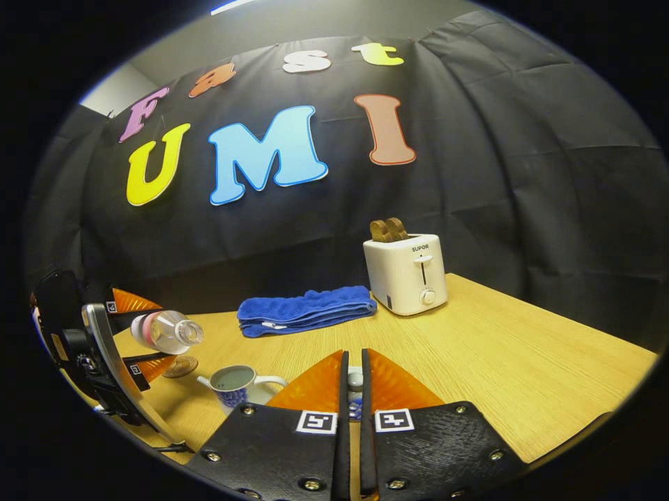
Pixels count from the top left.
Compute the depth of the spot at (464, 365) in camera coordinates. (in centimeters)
The camera is 20.6 cm from the spot at (464, 365).
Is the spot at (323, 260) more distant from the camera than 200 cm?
Nope.
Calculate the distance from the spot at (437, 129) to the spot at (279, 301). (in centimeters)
roughly 85.2 cm
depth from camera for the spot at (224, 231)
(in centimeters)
63.0 cm, roughly.
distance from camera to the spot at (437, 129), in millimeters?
643 mm or so.
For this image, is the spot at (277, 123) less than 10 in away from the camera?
Nope.
